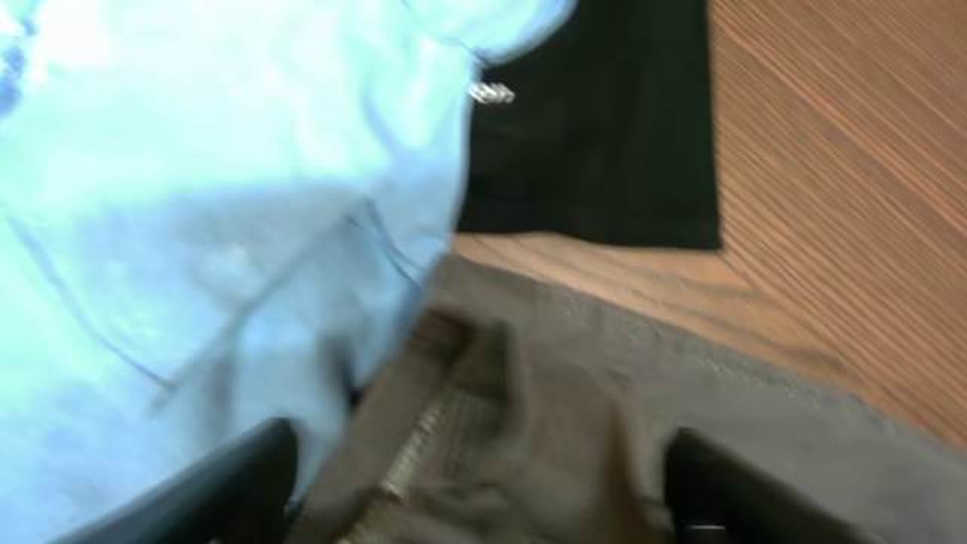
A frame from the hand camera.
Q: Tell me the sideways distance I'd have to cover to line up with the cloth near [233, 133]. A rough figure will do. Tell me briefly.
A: The lateral offset of the cloth near [233, 133] from the gripper fingertips is 8cm left.
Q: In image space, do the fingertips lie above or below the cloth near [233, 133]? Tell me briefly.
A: In the 2D image, the fingertips are below the cloth near [233, 133].
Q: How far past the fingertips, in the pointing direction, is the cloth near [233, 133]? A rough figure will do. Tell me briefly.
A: Looking down the gripper's axis, the fingertips are behind the cloth near [233, 133] by 9cm.
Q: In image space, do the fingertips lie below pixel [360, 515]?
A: No.
